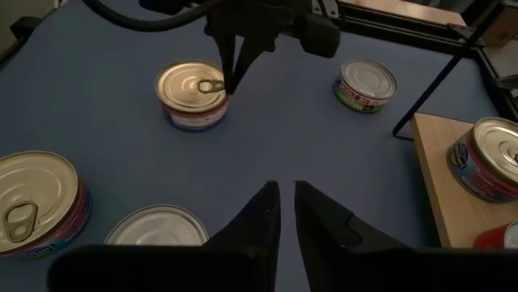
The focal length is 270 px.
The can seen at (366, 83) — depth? 37.0 cm
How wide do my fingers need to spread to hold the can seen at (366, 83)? 7.5 cm
